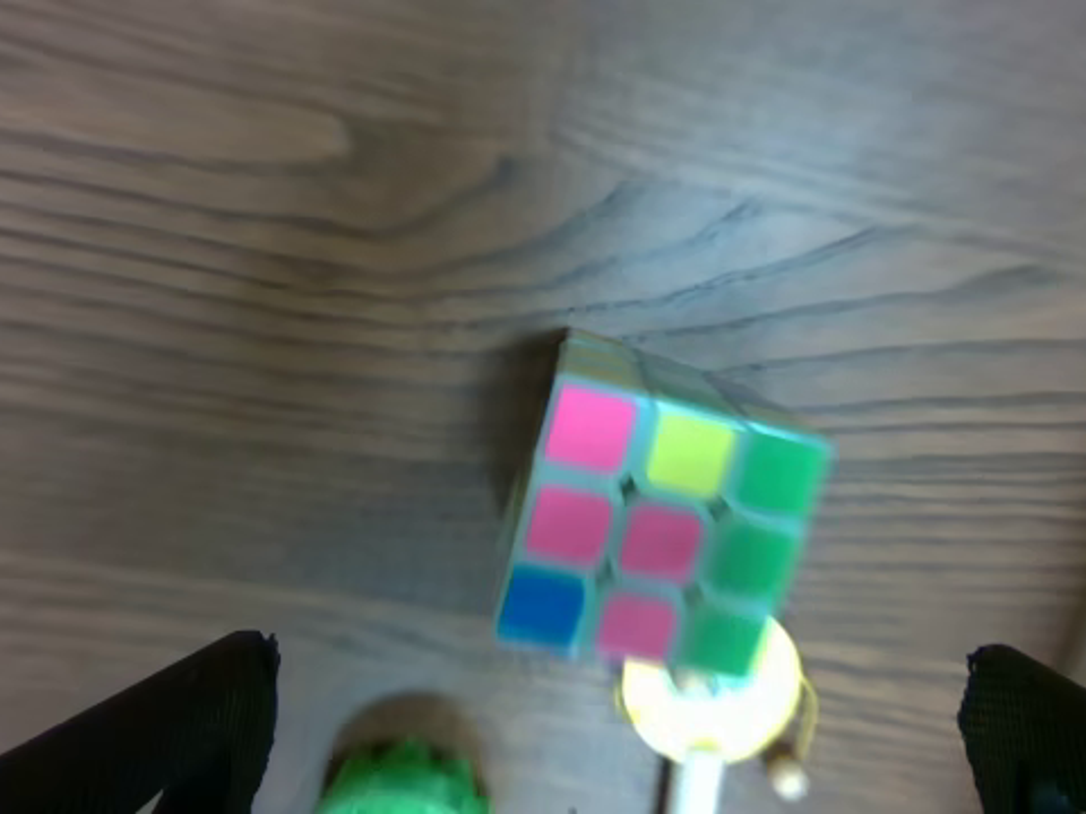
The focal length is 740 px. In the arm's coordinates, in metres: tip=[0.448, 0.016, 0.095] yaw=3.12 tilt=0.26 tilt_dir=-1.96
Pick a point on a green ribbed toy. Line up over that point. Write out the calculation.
Green ribbed toy: at (399, 781)
Where the gripper would land: (596, 531)
Error right in the picture ≈ -0.050 m
Error up in the picture ≈ -0.087 m
Picture right, in the arm's axes = (cos(yaw), sin(yaw)) = (cos(3.12), sin(3.12)) = (-1.000, 0.022)
Picture up, in the arm's axes = (-sin(yaw), cos(yaw)) = (-0.022, -1.000)
Move = error right × picture right + error up × picture up = -0.050 × (-1.000, 0.022) + (-0.087) × (-0.022, -1.000) = (0.052, 0.086) m
Goal = tip + move = (0.448, 0.016) + (0.052, 0.086) = (0.500, 0.102) m
Length of the move = √(0.052² + 0.086²) = 0.100 m
Lined up before the move (within 0.02 m)? 0.100 ≥ 0.02, so no
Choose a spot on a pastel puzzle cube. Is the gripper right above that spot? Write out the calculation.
Pastel puzzle cube: at (670, 487)
Where the gripper would land: (596, 531)
Error right in the picture ≈ 0.015 m
Error up in the picture ≈ 0.008 m
Picture right, in the arm's axes = (cos(yaw), sin(yaw)) = (cos(3.12), sin(3.12)) = (-1.000, 0.022)
Picture up, in the arm's axes = (-sin(yaw), cos(yaw)) = (-0.022, -1.000)
Move = error right × picture right + error up × picture up = 0.015 × (-1.000, 0.022) + 0.008 × (-0.022, -1.000) = (-0.015, -0.008) m
Goal = tip + move = (0.448, 0.016) + (-0.015, -0.008) = (0.433, 0.008) m
Length of the move = √((-0.015)² + (-0.008)²) = 0.017 m
Lined up (within 0.02 m)? 0.017 < 0.02, so yes
